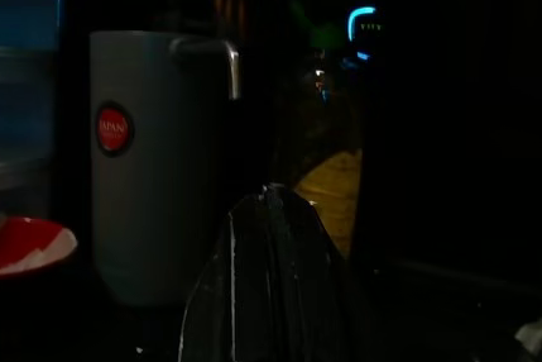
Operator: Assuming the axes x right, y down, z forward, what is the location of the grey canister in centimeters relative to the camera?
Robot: (-5.3, -3.2, 43.3)
